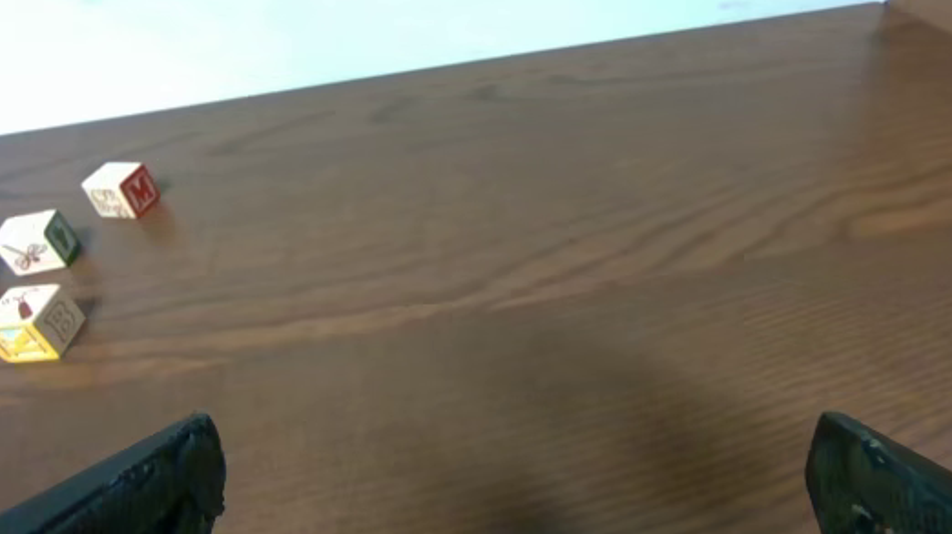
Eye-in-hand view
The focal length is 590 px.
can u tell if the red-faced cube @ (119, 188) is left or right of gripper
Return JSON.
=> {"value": "left"}
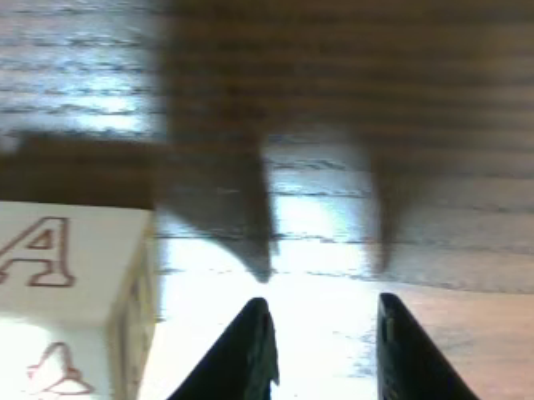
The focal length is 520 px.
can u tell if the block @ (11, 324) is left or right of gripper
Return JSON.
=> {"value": "left"}
